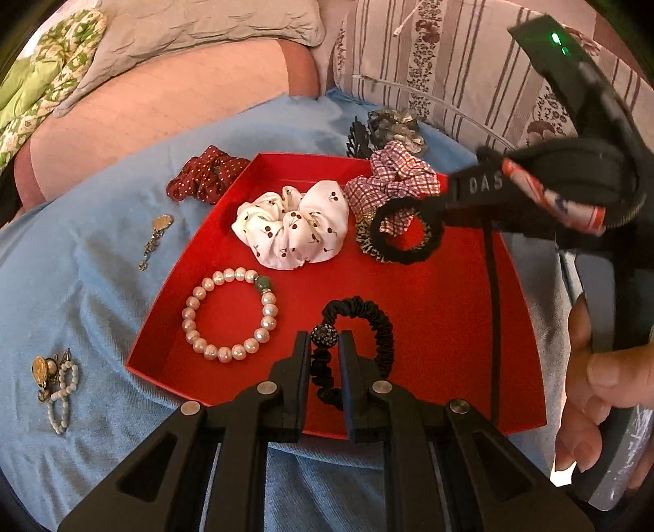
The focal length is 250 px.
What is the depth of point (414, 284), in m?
0.18
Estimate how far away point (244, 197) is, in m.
0.22
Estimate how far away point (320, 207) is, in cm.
17.6
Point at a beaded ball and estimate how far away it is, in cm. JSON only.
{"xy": [323, 335], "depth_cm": 11.8}
